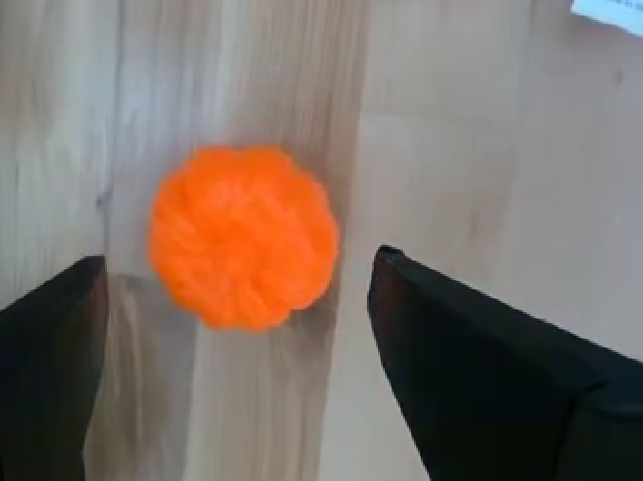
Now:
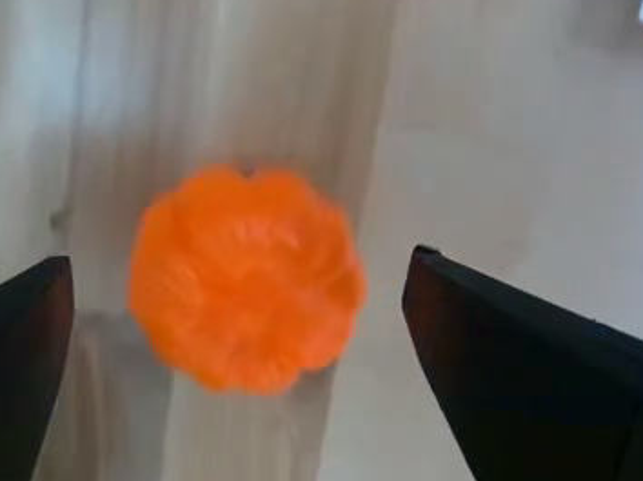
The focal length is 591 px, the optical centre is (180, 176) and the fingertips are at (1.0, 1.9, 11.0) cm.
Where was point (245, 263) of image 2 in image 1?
[233, 217]
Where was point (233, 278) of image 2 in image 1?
[223, 229]
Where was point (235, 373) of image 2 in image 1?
[230, 310]
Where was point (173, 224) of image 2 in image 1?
[179, 190]
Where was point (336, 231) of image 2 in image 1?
[310, 192]
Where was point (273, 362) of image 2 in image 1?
[261, 300]
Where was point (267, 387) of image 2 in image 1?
[258, 324]
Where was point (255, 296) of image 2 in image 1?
[241, 244]
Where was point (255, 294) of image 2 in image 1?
[241, 242]
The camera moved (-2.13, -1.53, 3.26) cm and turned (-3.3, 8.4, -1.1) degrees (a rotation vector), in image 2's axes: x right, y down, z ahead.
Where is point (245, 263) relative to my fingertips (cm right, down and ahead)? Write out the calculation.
Match in image 1: (233, 217)
Lens distortion: small
Without the rotation = (233, 217) rotated by (3.3, -8.4, 1.1) degrees = (146, 183)
Parallax in x = 146 - 245 = -99 px
Pixels from centre = 146 - 180 = -34 px
Depth = (focal length * move right - pixels from centre * move ahead) / parallax = (591 * (-2.13) - (-34) * 3.26) / (-99) = (-1258.83 - (-110.84)) / (-99) = -1147.99 / (-99) = 11.6 cm
Right of the camera = (x - centre x) * depth / focal length = (245 - 180) * 11.6 / 591 = 1.3 cm
Down from the camera = (y - centre y) * depth / focal length = (263 - 176) * 11.6 / 591 = 1.7 cm
Offset = (right, down, depth) - fingertips = (1.3, 1.7, 11.6) - (1.0, 1.9, 11.0) = (0.3, -0.2, 0.6) cm
If I closed now, would that point be between the fingertips? maybe
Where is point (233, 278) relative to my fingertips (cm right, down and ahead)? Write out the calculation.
Match in image 1: (223, 229)
Lens distortion: small
Without the rotation = (223, 229) rotated by (3.3, -8.4, 1.1) degrees = (135, 195)
Parallax in x = 135 - 233 = -98 px
Pixels from centre = 135 - 180 = -45 px
Depth = (focal length * move right - pixels from centre * move ahead) / parallax = (591 * (-2.13) - (-45) * 3.26) / (-98) = (-1258.83 - (-146.7)) / (-98) = -1112.13 / (-98) = 11.3 cm
Right of the camera = (x - centre x) * depth / focal length = (233 - 180) * 11.3 / 591 = 1.0 cm
Down from the camera = (y - centre y) * depth / focal length = (278 - 176) * 11.3 / 591 = 2.0 cm
Offset = (right, down, depth) - fingertips = (1.0, 2.0, 11.3) - (1.0, 1.9, 11.0) = (0.0, 0.1, 0.3) cm
If I closed now, would that point be between the fingertips? yes
